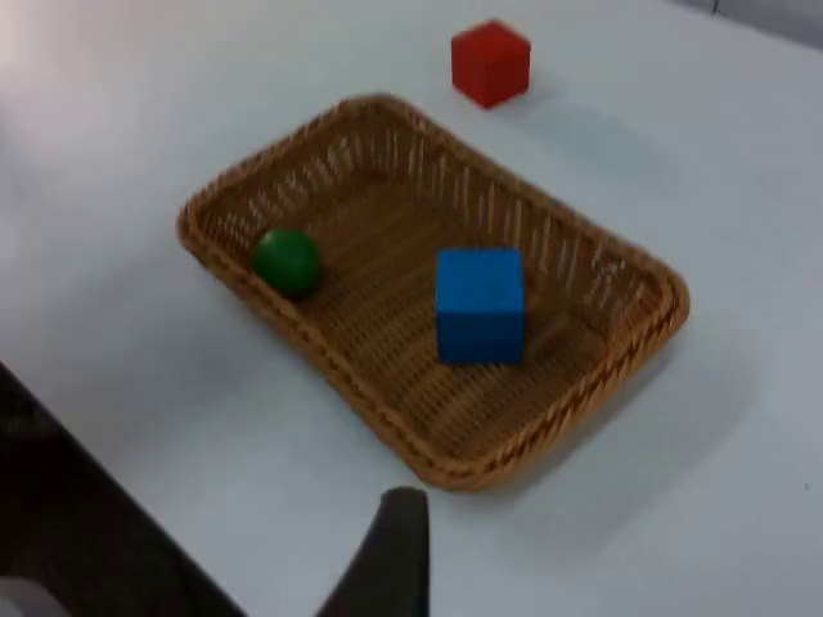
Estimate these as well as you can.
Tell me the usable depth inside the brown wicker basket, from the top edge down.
Roughly 54 millimeters.

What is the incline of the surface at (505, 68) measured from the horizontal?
Roughly 90°.

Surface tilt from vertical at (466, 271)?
Roughly 89°.

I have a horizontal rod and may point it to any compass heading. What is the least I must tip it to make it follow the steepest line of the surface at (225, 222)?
Roughly 71°.

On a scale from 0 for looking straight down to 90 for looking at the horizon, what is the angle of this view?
Roughly 42°.

